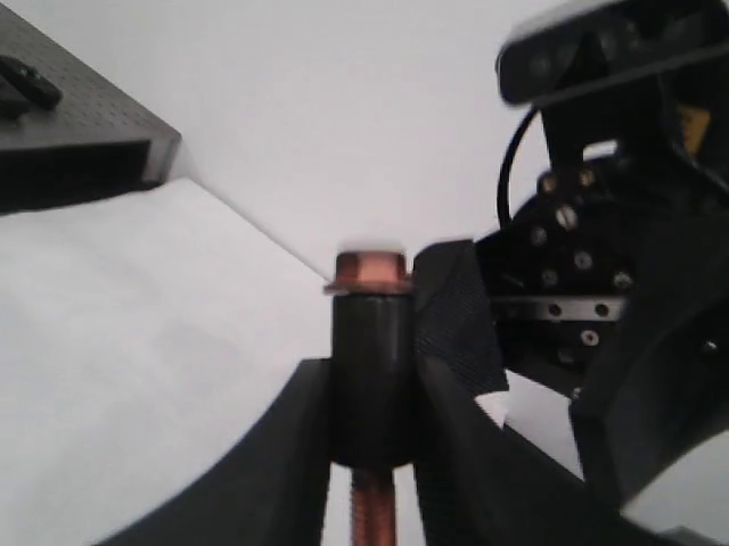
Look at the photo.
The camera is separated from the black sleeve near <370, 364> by 10.9 cm.
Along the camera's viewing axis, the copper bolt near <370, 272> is 11.4 cm out.
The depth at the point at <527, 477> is 7.3 cm.
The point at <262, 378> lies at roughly 58.8 cm from the camera.
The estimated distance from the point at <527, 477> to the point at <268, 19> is 76.3 cm.
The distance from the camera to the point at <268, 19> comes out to 74.4 cm.
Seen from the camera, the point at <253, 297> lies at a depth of 69.7 cm.
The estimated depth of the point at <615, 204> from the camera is 17.3 cm.
